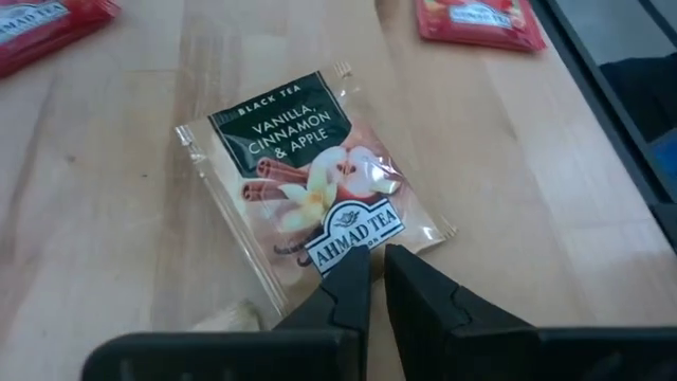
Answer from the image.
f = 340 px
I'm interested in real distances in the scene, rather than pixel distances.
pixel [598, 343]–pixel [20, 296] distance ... 11.4 cm
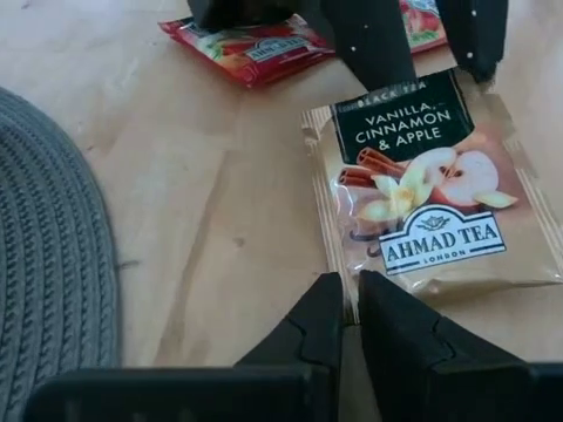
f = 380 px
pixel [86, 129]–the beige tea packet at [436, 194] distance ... 12.3 cm
